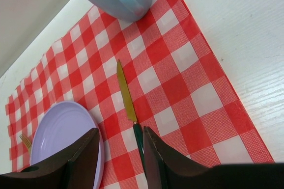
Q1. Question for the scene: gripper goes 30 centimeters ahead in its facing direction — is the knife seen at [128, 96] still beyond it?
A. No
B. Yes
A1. A

